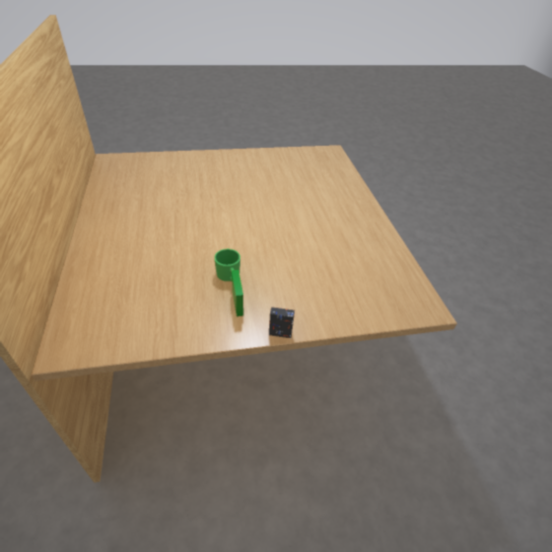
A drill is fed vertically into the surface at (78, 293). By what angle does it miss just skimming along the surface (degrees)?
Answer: Around 90 degrees.
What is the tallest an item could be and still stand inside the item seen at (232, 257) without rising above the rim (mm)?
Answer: Around 60 mm.
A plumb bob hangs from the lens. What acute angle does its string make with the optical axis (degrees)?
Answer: Around 46 degrees.
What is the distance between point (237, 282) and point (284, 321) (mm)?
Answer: Around 172 mm.
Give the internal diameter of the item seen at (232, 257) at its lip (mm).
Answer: Around 69 mm.
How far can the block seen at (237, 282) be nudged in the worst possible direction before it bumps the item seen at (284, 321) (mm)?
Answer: Around 83 mm.
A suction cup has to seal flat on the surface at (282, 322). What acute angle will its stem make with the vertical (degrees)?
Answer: Around 90 degrees.
